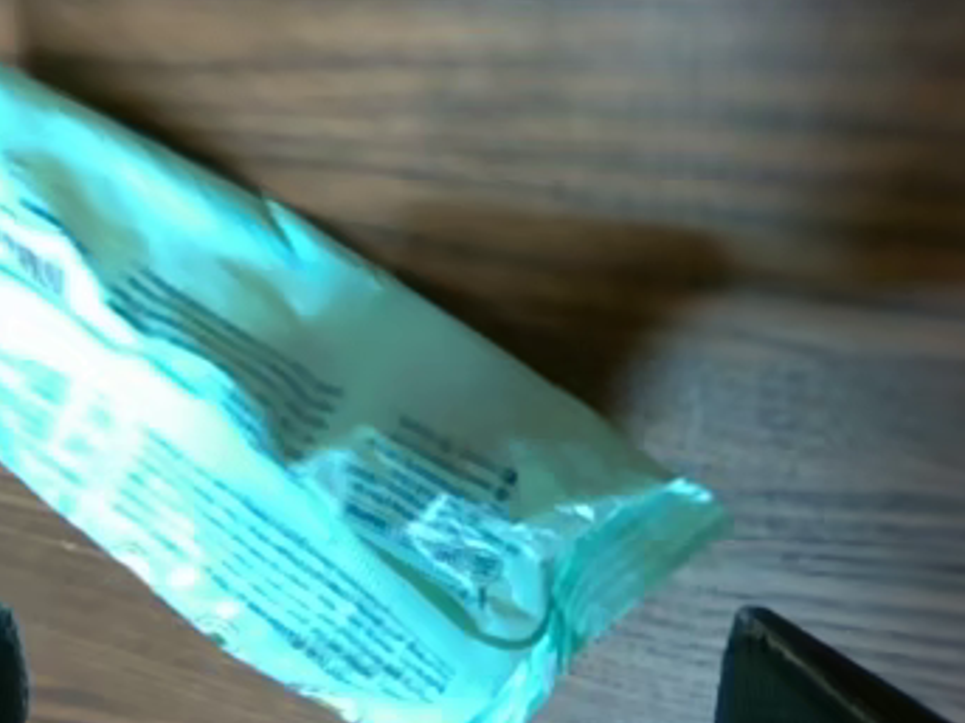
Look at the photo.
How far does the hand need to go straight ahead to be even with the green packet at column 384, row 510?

23 mm along the approach axis.

